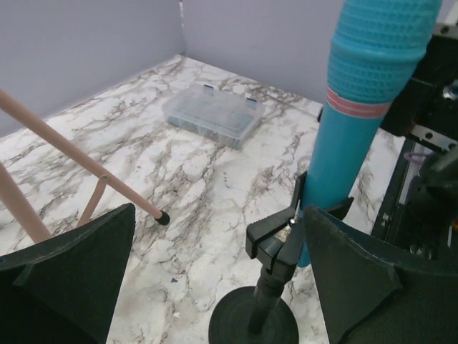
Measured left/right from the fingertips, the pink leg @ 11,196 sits 21.3 cm to the left.
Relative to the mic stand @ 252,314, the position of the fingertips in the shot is higher.
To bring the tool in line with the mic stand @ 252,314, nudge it right.
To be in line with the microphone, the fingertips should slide 7.5 cm to the right.
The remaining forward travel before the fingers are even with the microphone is 4.7 cm.
